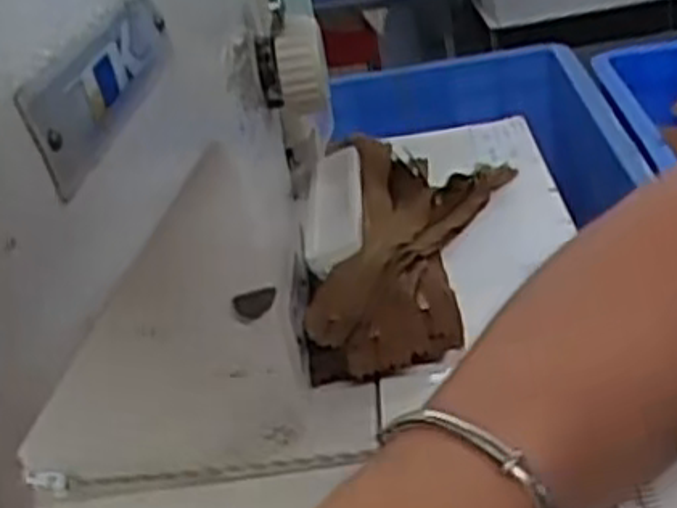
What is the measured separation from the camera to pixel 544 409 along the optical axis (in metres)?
0.306

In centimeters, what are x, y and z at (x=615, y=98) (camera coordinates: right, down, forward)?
(28.5, -16.0, 104.1)

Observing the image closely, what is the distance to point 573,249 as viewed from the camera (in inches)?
14.42

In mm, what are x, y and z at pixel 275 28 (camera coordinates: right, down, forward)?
(-26, -94, 428)

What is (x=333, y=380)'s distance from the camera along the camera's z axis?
0.450 m

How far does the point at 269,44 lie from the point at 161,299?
0.127 metres

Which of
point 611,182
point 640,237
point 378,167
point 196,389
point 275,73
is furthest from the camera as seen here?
point 611,182

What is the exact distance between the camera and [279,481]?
396mm

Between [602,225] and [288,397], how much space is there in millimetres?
140

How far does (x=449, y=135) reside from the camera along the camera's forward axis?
0.668 metres

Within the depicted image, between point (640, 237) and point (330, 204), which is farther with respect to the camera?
point (330, 204)

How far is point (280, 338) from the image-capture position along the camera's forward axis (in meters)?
0.403

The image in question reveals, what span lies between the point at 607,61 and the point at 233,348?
71.2 cm

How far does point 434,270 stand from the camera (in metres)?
0.523

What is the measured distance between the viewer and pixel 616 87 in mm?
1031

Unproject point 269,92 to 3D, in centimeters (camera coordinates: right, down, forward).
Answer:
(-3.0, -6.9, 44.2)

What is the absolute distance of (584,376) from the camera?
0.312 metres

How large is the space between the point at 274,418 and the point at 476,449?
0.438ft

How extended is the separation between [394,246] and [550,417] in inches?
8.29

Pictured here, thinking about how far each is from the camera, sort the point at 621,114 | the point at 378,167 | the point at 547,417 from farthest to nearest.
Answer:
1. the point at 621,114
2. the point at 378,167
3. the point at 547,417

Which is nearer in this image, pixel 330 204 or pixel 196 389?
pixel 196 389
